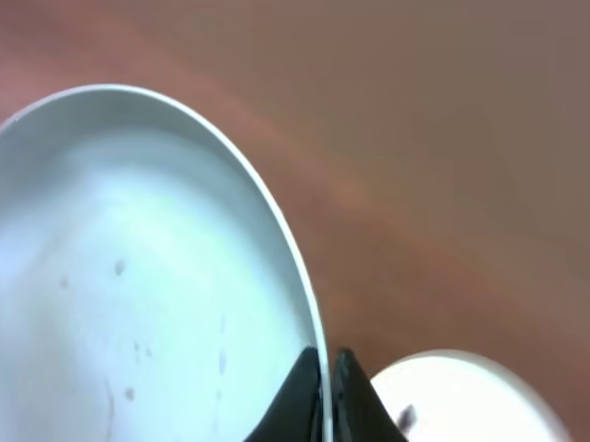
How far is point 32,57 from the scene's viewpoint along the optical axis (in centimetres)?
41.8

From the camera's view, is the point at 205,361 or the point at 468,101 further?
the point at 468,101

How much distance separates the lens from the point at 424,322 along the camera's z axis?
14.28 inches

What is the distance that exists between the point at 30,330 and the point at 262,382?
87mm

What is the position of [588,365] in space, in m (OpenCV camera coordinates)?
(0.307, 0.152, 0.391)

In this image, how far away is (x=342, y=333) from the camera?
0.330 m

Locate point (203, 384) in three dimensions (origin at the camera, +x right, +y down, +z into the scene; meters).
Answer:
(-0.027, 0.049, 0.121)

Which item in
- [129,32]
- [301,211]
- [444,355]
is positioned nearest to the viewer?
[444,355]

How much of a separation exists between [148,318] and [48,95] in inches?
14.02

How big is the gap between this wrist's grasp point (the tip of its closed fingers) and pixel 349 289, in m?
0.270

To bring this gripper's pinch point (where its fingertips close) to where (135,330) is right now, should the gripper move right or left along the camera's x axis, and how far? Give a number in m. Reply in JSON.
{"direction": "left", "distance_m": 0.057}

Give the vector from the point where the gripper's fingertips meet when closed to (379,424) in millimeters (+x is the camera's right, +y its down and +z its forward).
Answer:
(5, -4, -36)

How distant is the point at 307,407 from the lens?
0.215ft

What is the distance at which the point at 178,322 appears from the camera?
0.124 m

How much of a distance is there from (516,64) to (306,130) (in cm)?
22.1

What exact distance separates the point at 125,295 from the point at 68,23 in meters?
0.464

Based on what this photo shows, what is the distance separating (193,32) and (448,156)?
0.320 m

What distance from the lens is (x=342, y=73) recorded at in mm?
391

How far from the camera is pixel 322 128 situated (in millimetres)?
439

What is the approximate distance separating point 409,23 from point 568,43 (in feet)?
0.402

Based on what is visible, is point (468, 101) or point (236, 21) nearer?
point (468, 101)

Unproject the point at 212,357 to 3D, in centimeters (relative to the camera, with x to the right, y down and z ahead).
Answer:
(-2.4, 4.1, 12.0)

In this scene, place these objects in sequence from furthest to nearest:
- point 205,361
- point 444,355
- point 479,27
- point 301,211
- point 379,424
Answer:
point 301,211 → point 444,355 → point 479,27 → point 205,361 → point 379,424

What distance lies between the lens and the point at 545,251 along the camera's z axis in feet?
1.228

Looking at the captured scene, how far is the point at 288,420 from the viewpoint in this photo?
0.199ft

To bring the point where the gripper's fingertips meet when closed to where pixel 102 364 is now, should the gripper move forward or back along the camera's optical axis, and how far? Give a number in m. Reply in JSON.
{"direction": "forward", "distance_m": 0.040}

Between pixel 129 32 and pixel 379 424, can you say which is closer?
pixel 379 424
